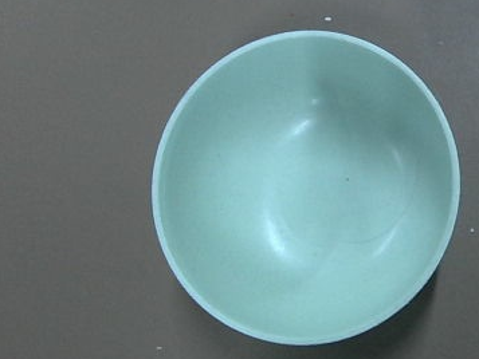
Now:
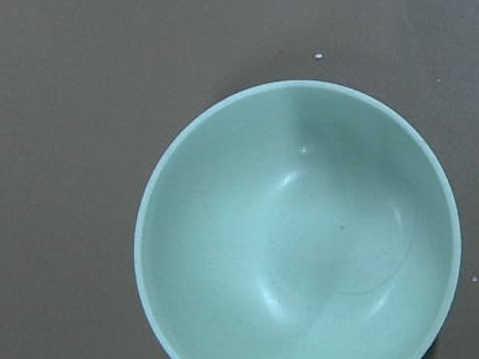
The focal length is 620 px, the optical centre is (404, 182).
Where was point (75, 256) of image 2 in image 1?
[91, 206]
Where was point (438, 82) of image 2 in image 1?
[440, 44]
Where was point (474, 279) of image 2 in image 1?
[471, 230]
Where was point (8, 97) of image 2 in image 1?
[30, 55]
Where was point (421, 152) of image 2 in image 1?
[425, 98]
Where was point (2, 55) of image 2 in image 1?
[25, 15]
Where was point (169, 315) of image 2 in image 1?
[184, 251]
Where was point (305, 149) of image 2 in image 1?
[315, 101]
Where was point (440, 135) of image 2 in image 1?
[442, 95]
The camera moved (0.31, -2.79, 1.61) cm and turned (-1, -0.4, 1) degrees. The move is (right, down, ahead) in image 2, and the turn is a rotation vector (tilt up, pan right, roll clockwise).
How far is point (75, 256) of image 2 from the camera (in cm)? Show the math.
Same point in image 1: (91, 206)
Lens distortion: small
Without the rotation = (91, 206) rotated by (1, 0.4, -1) degrees = (97, 201)
Parallax in y = 201 - 256 = -55 px
Pixels from centre = 201 - 182 = 19 px
Depth = (focal length × move down - pixels from centre × move ahead) / parallax = (620 × (-2.79) - 19 × 1.61) / (-55) = (-1729.8 - 30.59) / (-55) = -1760.39 / (-55) = 32.0 cm
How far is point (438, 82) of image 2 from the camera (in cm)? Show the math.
Same point in image 1: (440, 44)
Lens distortion: small
Without the rotation = (440, 44) rotated by (1, 0.4, -1) degrees = (442, 32)
Parallax in y = 32 - 82 = -50 px
Pixels from centre = 32 - 182 = -150 px
Depth = (focal length × move down - pixels from centre × move ahead) / parallax = (620 × (-2.79) - (-150) × 1.61) / (-50) = (-1729.8 - (-241.5)) / (-50) = -1488.3 / (-50) = 29.8 cm
